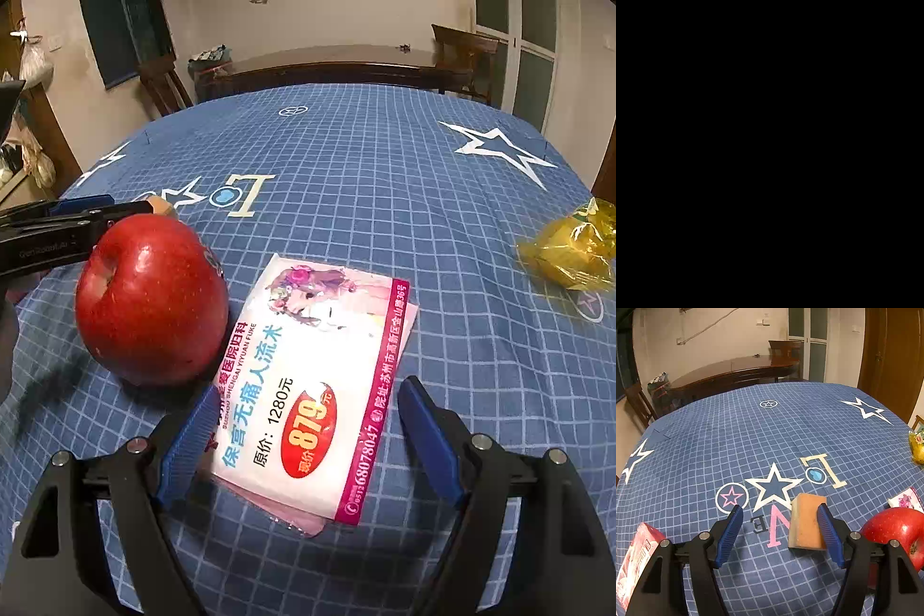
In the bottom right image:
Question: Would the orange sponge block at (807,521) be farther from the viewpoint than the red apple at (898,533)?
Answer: Yep

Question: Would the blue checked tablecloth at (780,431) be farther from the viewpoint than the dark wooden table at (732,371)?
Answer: Nope

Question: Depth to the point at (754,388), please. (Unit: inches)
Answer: 15.6 in

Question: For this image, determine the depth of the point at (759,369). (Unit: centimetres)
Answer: 68.6 cm

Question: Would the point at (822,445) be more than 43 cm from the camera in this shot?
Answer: Nope

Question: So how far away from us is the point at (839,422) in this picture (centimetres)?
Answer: 26.3 cm

